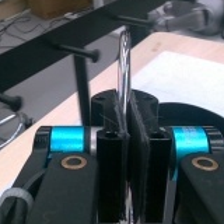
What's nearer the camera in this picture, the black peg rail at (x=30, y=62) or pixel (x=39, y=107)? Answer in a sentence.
Looking at the black peg rail at (x=30, y=62) and pixel (x=39, y=107), what sits nearer the lens is the black peg rail at (x=30, y=62).
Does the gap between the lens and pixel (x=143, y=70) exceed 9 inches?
yes
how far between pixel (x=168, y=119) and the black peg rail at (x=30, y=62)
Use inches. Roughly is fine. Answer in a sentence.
The estimated distance from the black peg rail at (x=30, y=62) to pixel (x=168, y=119) is 10 inches.
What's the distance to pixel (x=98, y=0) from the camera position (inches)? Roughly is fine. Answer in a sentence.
From the viewpoint of this photo, pixel (x=98, y=0) is 84 inches away.
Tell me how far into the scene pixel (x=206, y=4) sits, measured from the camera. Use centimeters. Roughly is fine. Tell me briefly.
Pixel (x=206, y=4) sits 183 centimeters from the camera.
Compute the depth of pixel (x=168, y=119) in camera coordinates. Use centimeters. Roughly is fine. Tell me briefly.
The distance between the lens and pixel (x=168, y=119) is 41 centimeters.
